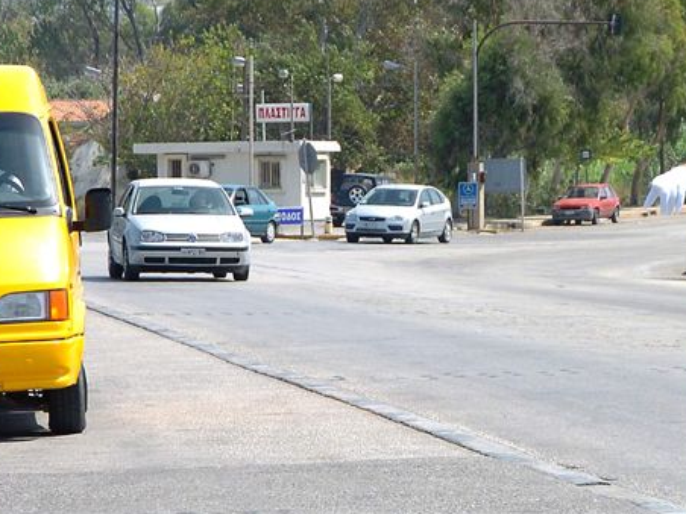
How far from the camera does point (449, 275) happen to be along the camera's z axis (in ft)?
126

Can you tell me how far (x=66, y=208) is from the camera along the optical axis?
42.3 ft

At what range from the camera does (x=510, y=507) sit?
908 centimetres

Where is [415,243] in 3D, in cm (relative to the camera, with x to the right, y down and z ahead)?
(200, -38, 5715)

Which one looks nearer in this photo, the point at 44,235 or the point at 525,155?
the point at 44,235

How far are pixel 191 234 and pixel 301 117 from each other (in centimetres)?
3985

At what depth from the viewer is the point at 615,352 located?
60.3 ft

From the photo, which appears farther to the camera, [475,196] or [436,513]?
[475,196]

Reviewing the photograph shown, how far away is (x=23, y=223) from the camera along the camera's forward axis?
12330 mm

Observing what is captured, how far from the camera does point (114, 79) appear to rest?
248ft

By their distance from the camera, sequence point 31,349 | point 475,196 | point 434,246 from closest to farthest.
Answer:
point 31,349 → point 434,246 → point 475,196

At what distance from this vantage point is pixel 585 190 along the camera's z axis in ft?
257

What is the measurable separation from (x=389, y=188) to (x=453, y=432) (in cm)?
4503

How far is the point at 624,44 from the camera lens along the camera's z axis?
3095 inches

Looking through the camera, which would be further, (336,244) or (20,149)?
(336,244)

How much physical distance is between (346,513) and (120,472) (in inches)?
72.0

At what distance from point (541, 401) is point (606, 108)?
65.3 m

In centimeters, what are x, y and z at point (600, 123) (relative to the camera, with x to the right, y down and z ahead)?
(984, -510, 7869)

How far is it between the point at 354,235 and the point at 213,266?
24023mm

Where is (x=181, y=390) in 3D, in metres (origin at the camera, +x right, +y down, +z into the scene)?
(-1.17, 0.97, 14.84)

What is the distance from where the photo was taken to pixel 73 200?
1362 cm

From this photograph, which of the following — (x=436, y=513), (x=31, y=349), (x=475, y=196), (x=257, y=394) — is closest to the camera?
(x=436, y=513)

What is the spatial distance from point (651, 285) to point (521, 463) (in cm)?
2466
